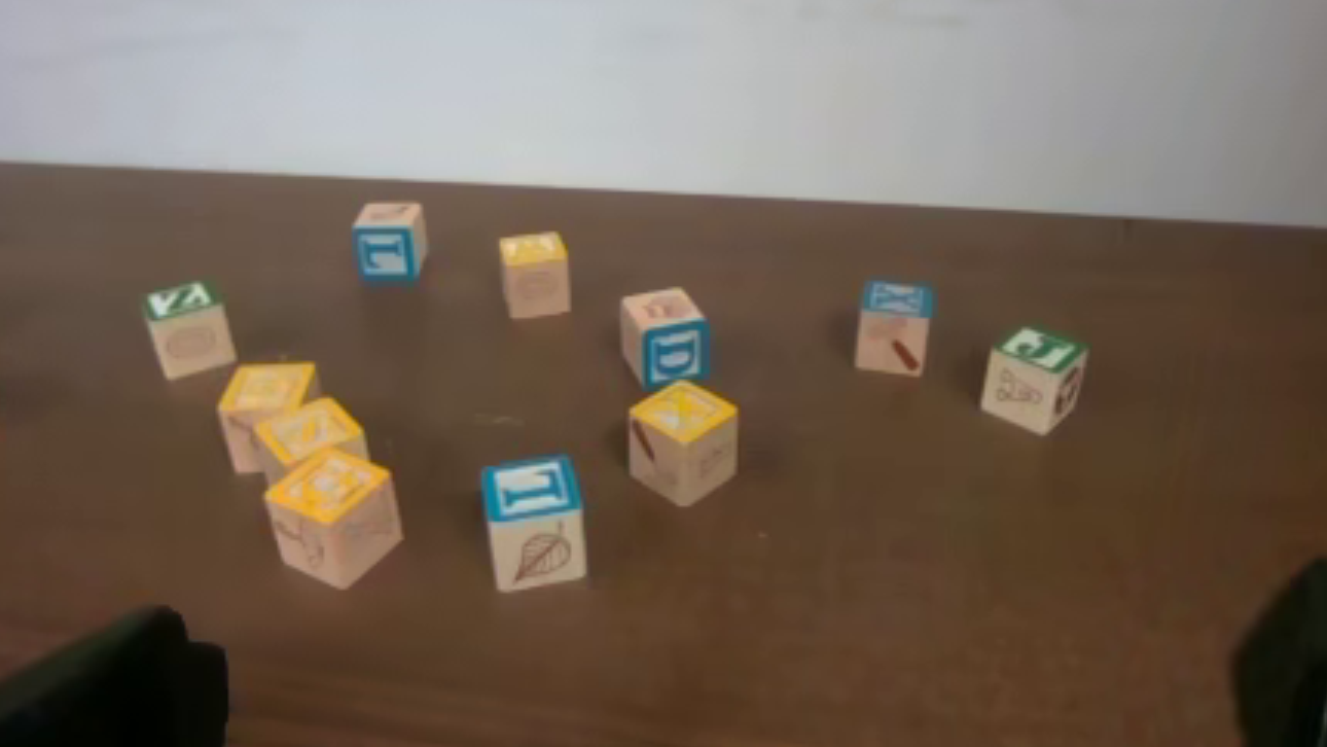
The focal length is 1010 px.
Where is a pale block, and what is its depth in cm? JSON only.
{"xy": [680, 418], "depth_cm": 36.6}
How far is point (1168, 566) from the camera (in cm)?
34.5
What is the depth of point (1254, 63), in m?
0.553
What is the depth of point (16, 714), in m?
0.067
